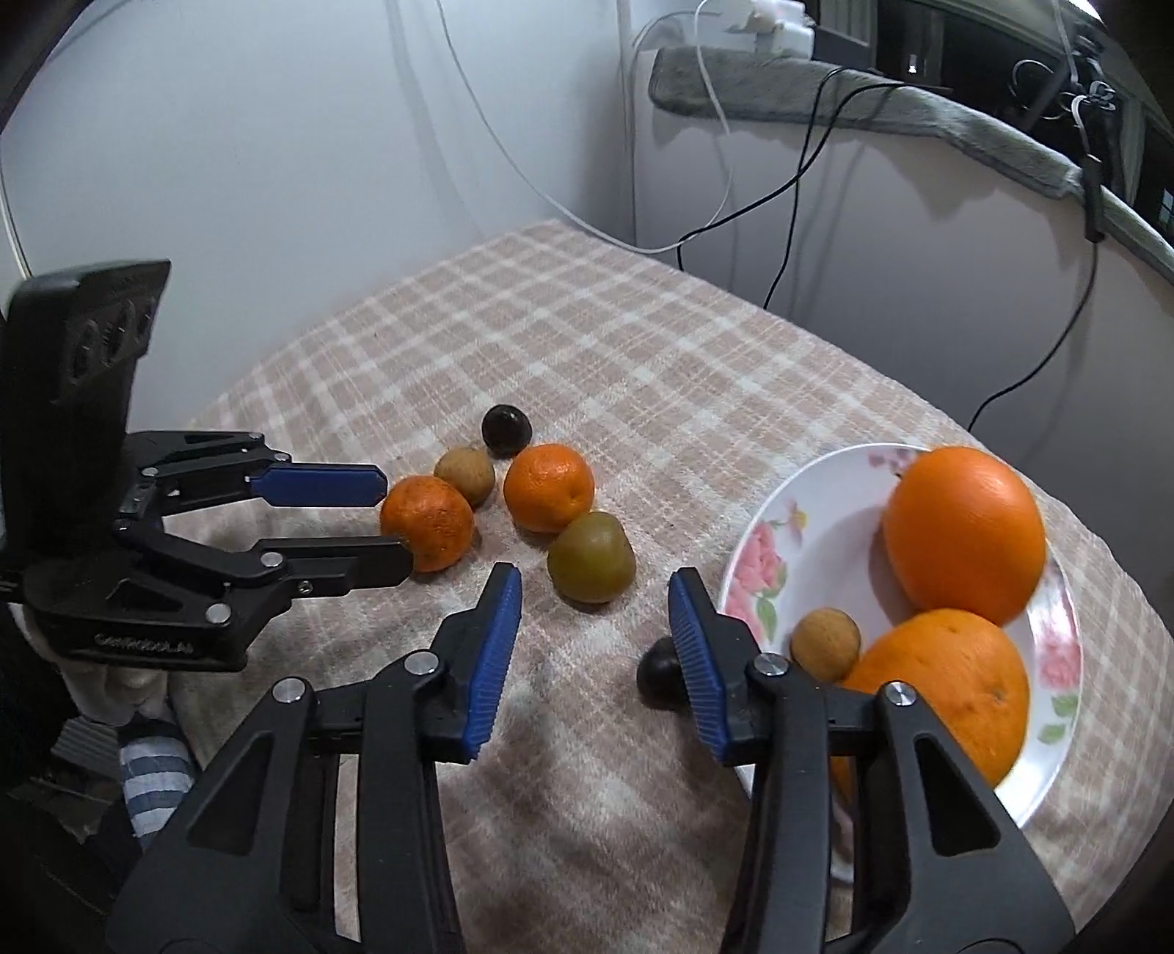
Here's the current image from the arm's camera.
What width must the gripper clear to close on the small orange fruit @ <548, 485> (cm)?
3.7 centimetres
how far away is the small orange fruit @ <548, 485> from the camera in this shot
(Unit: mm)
174 millimetres
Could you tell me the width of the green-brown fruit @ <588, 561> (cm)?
3.2 centimetres
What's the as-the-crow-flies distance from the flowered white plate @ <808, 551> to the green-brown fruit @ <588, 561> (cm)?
8.5 centimetres
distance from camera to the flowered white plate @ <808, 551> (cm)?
15.8 centimetres
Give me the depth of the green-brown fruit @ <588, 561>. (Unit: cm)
15.9 centimetres
